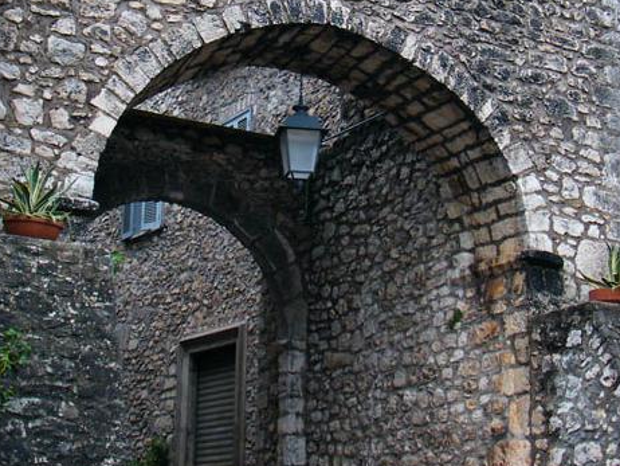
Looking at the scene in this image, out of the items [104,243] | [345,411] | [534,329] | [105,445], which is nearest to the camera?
[105,445]

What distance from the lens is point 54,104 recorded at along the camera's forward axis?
24.2 feet

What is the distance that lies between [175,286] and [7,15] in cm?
724

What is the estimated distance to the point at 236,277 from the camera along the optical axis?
13.1 meters

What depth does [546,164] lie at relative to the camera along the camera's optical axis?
8.80 meters

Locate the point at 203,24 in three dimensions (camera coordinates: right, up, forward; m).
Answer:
(-0.75, 1.46, 7.88)

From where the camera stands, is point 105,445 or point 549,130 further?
point 549,130

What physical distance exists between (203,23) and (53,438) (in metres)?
3.58

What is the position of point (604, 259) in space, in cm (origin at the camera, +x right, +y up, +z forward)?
(231, -21, 881)

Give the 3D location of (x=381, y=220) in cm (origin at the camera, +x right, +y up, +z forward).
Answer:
(64, 11, 997)

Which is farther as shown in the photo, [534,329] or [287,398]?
[287,398]

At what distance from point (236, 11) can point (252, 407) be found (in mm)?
5778

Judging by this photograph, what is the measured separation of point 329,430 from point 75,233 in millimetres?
3542

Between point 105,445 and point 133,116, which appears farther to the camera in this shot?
point 133,116

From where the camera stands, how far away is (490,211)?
348 inches

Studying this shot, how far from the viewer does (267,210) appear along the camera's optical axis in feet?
35.8

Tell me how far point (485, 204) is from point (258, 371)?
4006 mm

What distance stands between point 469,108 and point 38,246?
375 centimetres

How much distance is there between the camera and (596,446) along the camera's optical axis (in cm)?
747

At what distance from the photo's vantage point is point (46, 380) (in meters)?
5.55

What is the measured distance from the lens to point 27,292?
5.94m

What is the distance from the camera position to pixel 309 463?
10268 millimetres

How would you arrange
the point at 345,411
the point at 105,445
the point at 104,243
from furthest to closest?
the point at 104,243 > the point at 345,411 > the point at 105,445
